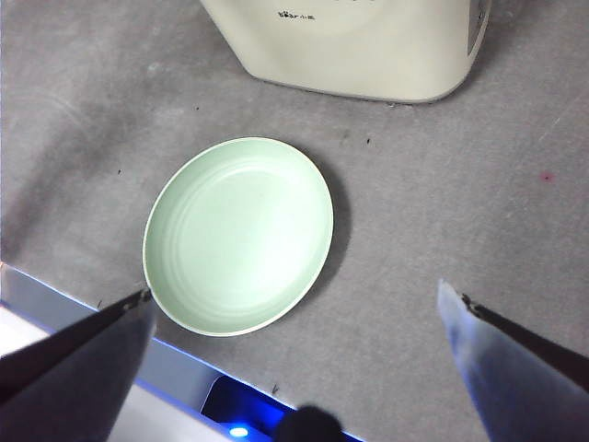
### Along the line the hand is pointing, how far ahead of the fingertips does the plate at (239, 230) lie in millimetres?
Approx. 268 millimeters

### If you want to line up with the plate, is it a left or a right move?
Left

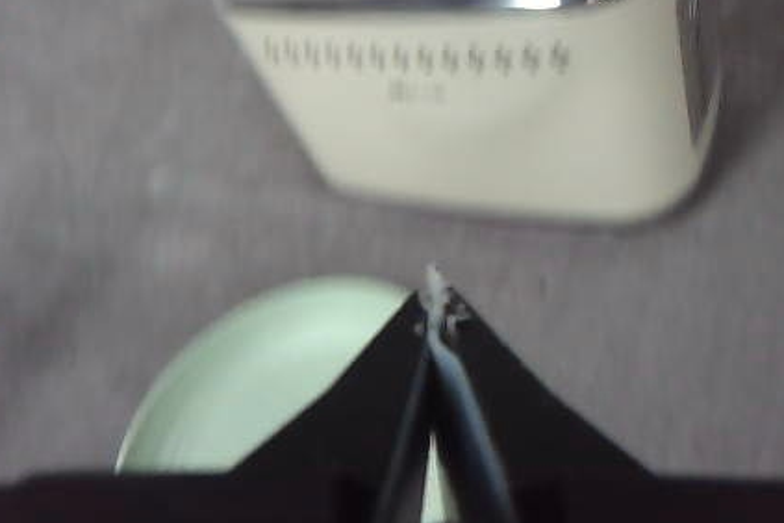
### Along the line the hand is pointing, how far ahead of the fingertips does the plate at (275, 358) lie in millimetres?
Approx. 286 millimeters

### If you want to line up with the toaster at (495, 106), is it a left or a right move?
Right

